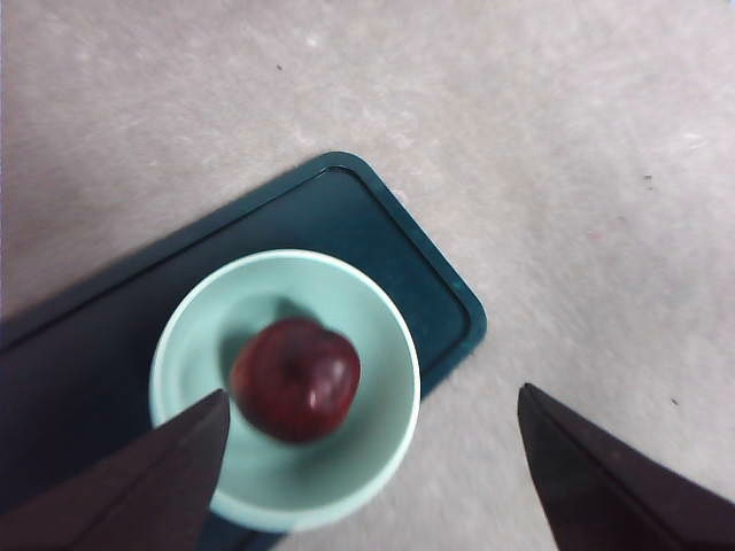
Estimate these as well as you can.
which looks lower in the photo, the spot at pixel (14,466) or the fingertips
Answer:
The spot at pixel (14,466).
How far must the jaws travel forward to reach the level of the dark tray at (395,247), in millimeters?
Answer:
227 millimeters.
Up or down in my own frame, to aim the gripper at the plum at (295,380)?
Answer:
Down.
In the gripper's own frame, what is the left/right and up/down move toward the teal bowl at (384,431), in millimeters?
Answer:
Right 3 millimeters; down 90 millimeters.
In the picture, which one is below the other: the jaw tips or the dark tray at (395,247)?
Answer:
The jaw tips.
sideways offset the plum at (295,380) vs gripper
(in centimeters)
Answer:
Left 4 centimeters.
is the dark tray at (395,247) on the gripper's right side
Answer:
Yes.
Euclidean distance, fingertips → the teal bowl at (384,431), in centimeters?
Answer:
14 centimeters.
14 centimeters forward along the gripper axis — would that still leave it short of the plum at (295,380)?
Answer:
No.
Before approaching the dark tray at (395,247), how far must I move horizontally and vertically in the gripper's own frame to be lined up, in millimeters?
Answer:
Right 12 millimeters; down 32 millimeters.
